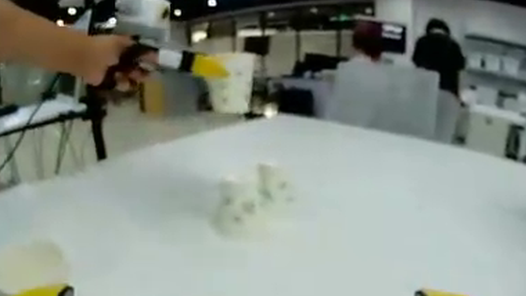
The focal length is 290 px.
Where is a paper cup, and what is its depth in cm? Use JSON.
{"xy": [230, 93], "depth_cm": 39.3}
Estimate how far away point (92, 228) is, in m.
0.407
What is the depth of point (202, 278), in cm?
31.7
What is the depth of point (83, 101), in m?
0.700
